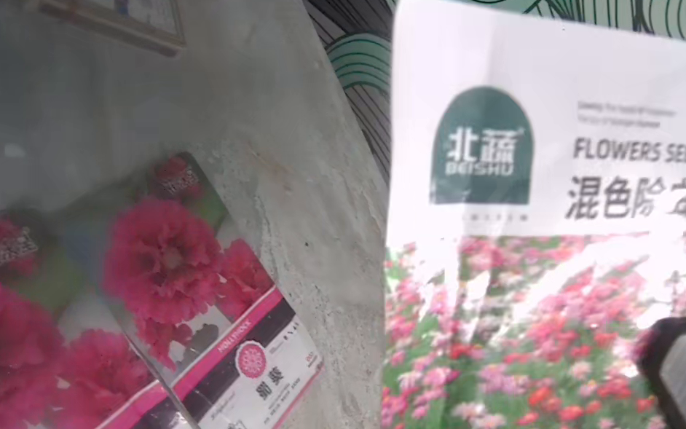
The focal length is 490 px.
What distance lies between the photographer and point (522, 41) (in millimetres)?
112

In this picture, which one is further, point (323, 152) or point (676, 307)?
point (323, 152)

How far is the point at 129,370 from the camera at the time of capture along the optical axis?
11.26 inches

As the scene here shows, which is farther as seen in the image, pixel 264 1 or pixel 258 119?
pixel 264 1

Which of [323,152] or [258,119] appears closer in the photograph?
[258,119]

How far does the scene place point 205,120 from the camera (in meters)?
0.387

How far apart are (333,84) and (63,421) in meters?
0.366

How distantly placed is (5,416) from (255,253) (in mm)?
173

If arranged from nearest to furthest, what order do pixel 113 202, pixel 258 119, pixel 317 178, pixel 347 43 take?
pixel 113 202 < pixel 258 119 < pixel 317 178 < pixel 347 43

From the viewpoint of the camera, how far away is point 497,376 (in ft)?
0.411

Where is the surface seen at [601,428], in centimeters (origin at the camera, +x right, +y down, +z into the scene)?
(8.1, 6.3, 13.6)

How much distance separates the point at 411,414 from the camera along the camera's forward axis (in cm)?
12.0

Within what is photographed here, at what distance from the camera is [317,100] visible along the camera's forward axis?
49.7 centimetres

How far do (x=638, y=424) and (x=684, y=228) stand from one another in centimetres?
6.1

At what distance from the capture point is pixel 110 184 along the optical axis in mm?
319

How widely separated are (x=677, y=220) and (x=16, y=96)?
0.318 m

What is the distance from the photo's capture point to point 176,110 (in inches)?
14.64

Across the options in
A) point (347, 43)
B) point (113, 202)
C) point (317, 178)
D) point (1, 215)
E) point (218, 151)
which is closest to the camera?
point (1, 215)

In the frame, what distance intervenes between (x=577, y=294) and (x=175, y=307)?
255 millimetres

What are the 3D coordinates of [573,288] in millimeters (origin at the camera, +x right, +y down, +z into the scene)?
(64, 19, 126)

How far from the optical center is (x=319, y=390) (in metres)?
0.377

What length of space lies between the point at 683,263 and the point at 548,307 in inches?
1.88

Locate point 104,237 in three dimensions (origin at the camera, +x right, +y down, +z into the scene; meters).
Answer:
(-0.130, 0.015, 0.304)
